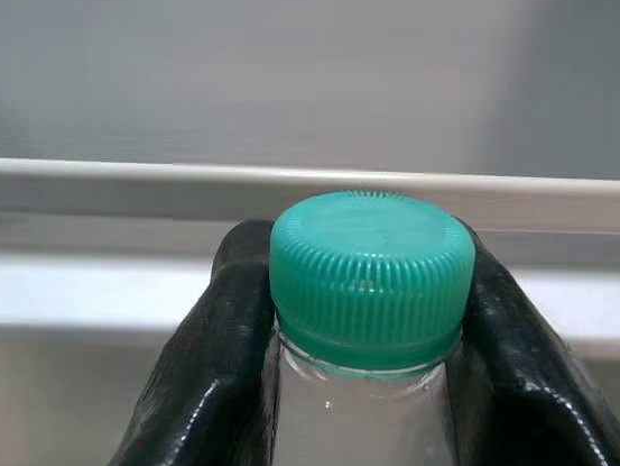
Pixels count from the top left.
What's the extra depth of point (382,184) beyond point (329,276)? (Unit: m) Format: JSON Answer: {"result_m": 0.035}
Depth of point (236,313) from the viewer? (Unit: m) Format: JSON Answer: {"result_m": 0.064}
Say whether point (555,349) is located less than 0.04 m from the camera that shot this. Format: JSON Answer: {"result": false}
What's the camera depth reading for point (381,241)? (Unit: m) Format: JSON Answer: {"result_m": 0.066}
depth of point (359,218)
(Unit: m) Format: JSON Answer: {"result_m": 0.074}
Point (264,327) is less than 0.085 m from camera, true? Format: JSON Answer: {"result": true}
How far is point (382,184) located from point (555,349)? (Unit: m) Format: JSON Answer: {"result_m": 0.048}
